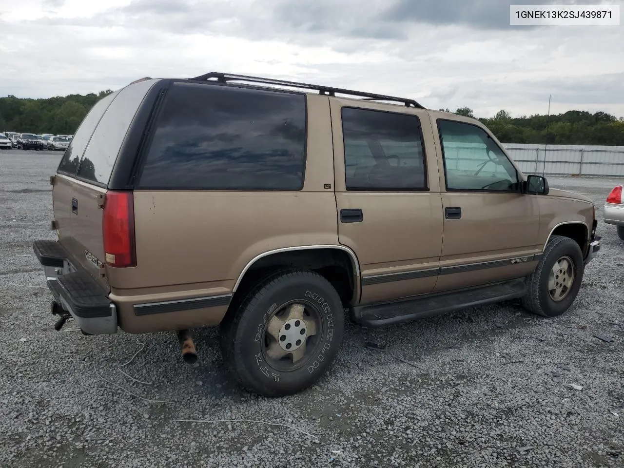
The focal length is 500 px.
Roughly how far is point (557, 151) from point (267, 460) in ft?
111

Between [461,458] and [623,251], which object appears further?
[623,251]

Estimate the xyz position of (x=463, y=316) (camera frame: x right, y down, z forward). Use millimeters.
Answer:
(1530, 835, 5094)

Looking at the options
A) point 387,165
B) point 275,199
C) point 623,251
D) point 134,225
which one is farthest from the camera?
point 623,251

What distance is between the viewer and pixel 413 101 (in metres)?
4.20

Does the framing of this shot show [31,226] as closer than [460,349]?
No

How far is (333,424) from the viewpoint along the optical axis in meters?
3.09

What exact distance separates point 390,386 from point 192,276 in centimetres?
164

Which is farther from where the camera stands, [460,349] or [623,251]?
[623,251]

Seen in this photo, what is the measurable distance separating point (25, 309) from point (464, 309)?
14.2 feet

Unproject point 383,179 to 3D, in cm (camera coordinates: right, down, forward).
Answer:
(53, -41, 372)

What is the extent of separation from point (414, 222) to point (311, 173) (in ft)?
3.09

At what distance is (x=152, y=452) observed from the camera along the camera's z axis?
2.75m

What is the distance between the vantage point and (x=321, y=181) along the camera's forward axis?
339 centimetres

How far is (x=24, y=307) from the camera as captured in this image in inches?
189

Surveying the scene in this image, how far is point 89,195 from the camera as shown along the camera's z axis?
3.02 meters

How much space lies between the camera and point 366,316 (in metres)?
3.75

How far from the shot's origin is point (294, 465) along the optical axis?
2.69 metres

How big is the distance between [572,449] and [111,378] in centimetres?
299

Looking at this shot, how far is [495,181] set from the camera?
4.48 m

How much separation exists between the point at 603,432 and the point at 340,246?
1.97 metres

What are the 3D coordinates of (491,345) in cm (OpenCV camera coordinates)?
(155, 97, 436)

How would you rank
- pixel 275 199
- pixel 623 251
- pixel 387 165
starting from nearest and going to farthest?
pixel 275 199
pixel 387 165
pixel 623 251
